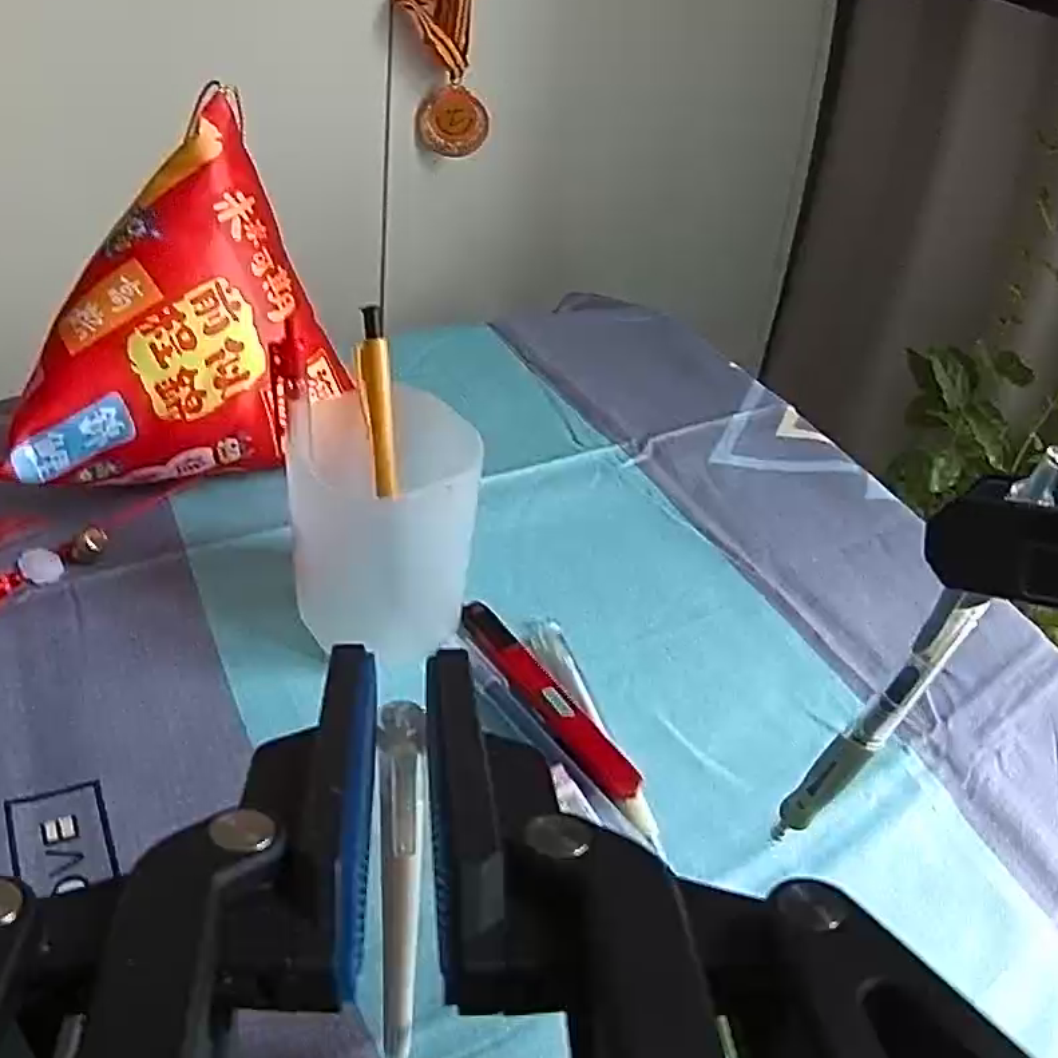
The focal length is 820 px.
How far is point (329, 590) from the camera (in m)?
0.31
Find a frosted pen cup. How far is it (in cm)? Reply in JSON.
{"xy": [380, 566], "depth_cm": 29.9}
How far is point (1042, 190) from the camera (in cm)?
61.2
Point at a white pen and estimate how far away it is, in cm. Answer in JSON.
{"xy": [403, 717], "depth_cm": 12.0}
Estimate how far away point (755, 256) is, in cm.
92.5
